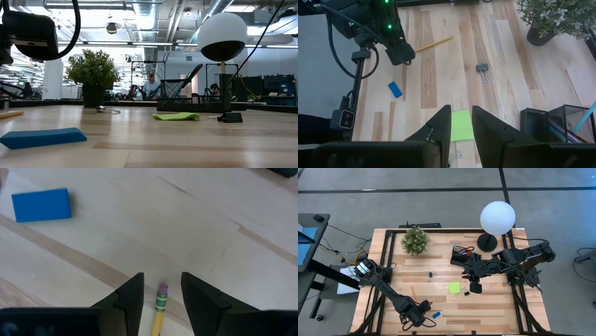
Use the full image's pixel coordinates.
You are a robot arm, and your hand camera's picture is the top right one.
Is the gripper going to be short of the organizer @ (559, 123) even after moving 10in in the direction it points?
no
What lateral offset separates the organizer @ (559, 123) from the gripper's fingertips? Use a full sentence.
Taken left-right from the claw, the organizer @ (559, 123) is located 9in right.
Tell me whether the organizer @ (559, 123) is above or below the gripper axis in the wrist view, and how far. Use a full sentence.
According to the wrist camera, the organizer @ (559, 123) sits relative to the claw's center line at 6in down.
